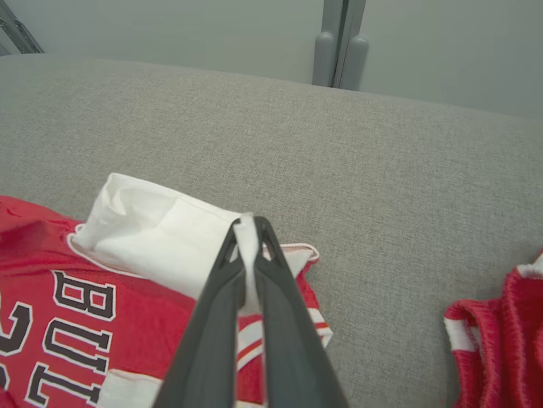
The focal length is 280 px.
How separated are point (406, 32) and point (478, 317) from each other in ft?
1.843

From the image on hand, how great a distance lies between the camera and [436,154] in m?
0.271

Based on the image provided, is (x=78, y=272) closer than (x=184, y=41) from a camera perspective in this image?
Yes

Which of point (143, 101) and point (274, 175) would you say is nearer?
point (274, 175)

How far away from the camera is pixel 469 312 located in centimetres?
18.6

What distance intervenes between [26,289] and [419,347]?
0.300 meters

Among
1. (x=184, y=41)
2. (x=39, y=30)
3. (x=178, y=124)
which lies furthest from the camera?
(x=39, y=30)

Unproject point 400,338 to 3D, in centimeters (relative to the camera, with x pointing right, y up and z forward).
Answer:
(8.4, -8.8, 19.1)

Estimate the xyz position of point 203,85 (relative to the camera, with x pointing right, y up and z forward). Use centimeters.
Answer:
(-8.5, 14.9, 34.3)

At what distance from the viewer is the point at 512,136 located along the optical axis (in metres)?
0.287

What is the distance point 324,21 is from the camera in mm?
580

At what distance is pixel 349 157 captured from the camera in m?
0.268

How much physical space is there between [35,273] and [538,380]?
342 mm

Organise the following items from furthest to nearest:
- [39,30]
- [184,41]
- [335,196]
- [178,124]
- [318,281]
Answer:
[39,30], [184,41], [178,124], [335,196], [318,281]

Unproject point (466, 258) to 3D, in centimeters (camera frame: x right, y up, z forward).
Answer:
(14.2, -4.0, 21.7)

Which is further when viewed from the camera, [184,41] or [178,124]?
[184,41]

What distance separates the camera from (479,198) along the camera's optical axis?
24.4cm

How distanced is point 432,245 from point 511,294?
0.060 m

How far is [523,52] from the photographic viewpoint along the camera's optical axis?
0.509 meters

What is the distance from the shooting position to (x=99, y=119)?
31.0cm

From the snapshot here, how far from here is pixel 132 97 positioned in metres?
0.332

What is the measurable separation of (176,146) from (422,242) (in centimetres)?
23.7

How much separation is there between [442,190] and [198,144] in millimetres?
225
